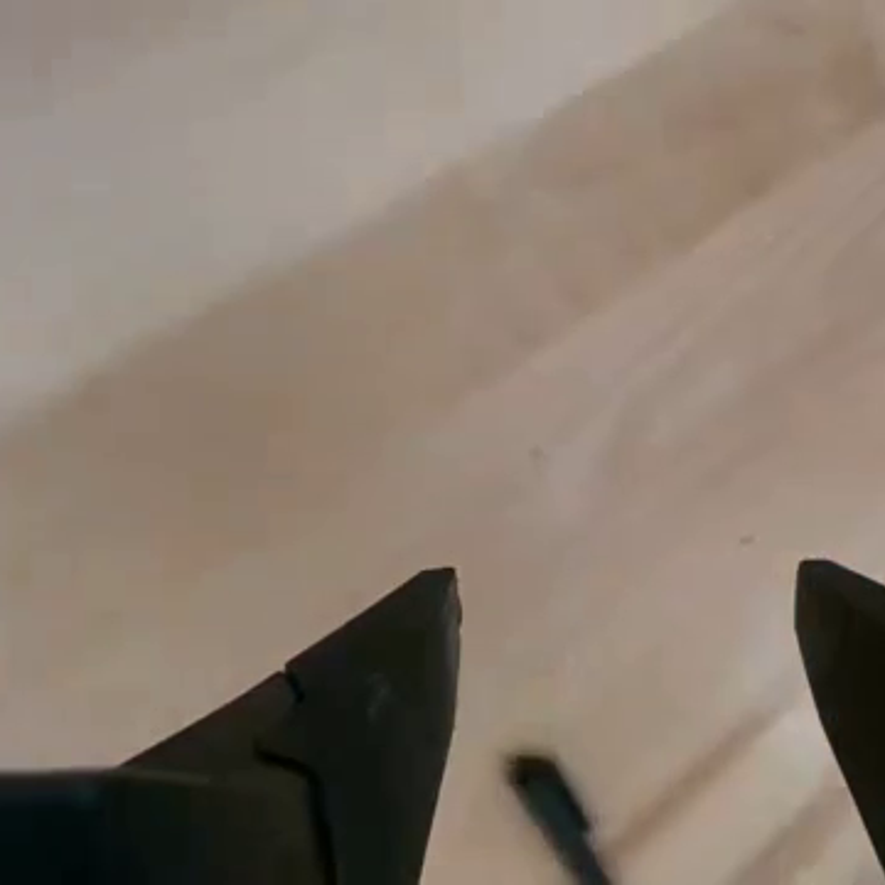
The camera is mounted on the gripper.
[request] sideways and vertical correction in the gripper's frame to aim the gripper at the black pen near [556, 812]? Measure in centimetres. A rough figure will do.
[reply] 1 cm to the left and 12 cm down
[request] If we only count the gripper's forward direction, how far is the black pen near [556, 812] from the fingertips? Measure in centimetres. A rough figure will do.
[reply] 8 cm
